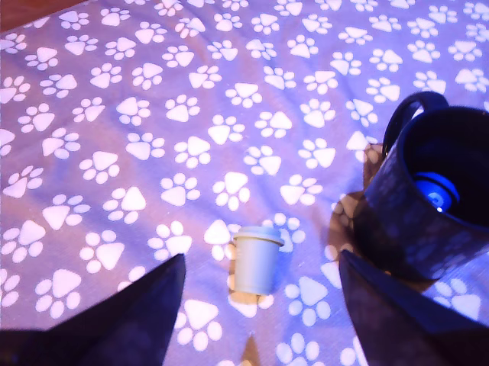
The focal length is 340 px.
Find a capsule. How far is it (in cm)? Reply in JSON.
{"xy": [435, 192], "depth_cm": 23.3}
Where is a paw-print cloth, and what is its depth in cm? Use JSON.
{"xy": [153, 115], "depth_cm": 32.1}
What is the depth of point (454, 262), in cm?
20.9
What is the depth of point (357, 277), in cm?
10.6
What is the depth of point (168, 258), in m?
0.256
